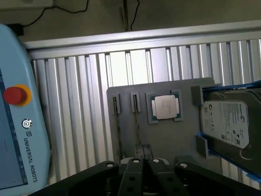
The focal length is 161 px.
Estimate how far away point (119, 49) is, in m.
0.314
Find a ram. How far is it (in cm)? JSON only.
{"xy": [137, 122], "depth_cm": 30.4}
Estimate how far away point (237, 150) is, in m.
0.208
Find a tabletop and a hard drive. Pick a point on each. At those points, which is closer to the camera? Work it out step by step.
Tabletop: at (81, 101), depth ≈ 31.6 cm
Hard drive: at (228, 122), depth ≈ 21.9 cm
Depths: 21.9 < 31.6
Closer to the camera: hard drive
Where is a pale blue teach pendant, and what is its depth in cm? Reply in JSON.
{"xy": [21, 135], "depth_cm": 27.5}
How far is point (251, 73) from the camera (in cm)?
31.9
